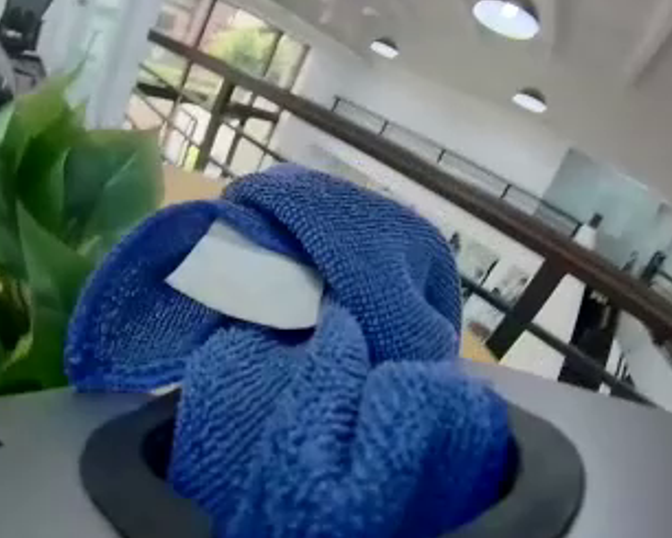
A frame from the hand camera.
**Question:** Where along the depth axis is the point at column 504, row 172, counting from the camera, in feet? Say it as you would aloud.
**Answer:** Seventeen feet

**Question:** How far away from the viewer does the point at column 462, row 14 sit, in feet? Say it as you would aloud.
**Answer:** Thirteen feet

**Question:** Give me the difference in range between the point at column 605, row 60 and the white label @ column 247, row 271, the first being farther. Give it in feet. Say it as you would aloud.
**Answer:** Twelve feet

